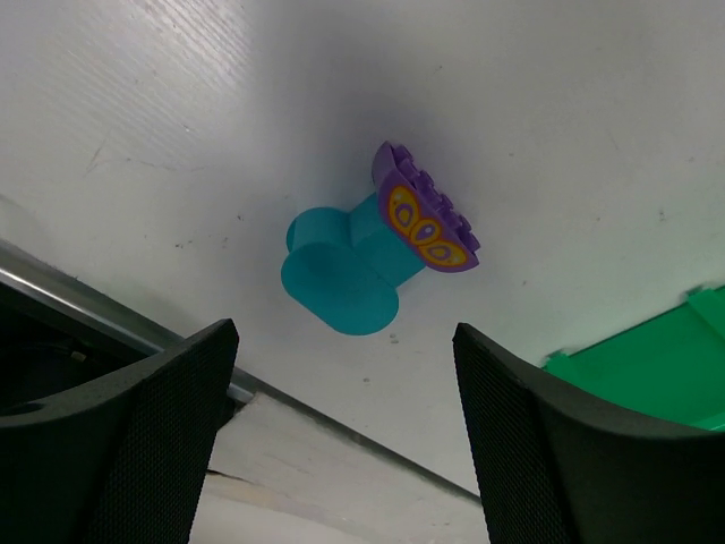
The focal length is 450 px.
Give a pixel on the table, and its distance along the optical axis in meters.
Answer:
(228, 113), 0.190 meters

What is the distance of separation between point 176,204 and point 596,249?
0.222 metres

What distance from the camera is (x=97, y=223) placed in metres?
0.218

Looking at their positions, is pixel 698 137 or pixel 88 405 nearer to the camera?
pixel 88 405

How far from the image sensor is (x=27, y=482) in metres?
0.057

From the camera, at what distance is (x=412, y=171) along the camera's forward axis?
0.613ft

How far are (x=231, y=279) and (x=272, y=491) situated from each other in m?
0.222

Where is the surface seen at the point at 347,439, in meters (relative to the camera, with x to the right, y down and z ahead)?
(-0.010, 0.123, 0.330)

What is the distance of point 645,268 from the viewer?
9.90 inches

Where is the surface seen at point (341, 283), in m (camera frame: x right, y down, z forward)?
(-0.009, 0.004, 0.207)

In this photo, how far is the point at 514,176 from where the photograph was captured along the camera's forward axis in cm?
21.4

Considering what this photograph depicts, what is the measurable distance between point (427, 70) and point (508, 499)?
16.0cm

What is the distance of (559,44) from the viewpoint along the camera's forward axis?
0.180 metres

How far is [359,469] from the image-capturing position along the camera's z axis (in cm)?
35.2

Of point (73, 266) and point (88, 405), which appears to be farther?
point (73, 266)

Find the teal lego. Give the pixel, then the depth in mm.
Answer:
(341, 278), 205 mm

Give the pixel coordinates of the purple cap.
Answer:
[429,219]

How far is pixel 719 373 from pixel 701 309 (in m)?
0.041

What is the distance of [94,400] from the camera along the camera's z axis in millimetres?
79

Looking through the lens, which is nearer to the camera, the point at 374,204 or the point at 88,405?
the point at 88,405
